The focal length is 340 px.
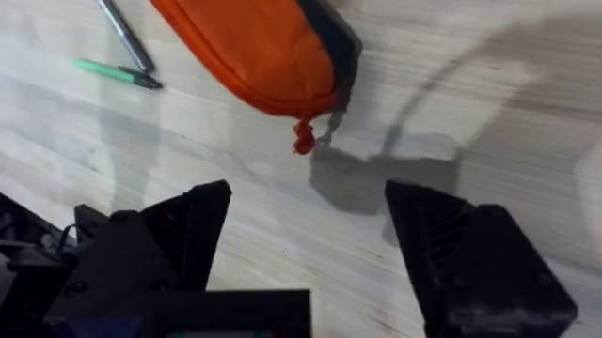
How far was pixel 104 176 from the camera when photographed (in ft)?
1.463

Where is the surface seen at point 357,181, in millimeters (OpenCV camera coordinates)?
(42, 14, 276)

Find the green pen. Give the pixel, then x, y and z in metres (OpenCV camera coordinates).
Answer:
[118, 72], at (-0.202, -0.099, 0.373)

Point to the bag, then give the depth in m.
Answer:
[254,47], 0.202 m

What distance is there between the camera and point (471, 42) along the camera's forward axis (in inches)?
8.55

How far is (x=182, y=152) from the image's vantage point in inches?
14.39

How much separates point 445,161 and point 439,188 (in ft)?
0.065

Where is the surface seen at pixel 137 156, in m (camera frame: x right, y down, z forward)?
(-0.196, -0.009, 0.404)

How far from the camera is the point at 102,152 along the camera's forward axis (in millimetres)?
438

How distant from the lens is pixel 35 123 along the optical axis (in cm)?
50.1

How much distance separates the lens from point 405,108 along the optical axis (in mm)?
245

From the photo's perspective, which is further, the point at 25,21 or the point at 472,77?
the point at 25,21

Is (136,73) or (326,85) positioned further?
(136,73)

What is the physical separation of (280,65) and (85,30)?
0.321 metres

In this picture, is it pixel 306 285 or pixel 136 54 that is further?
pixel 136 54

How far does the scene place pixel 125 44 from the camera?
35.4 centimetres

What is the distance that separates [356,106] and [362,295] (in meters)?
0.163

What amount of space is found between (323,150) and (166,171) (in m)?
0.199

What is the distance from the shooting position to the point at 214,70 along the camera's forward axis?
19.7cm
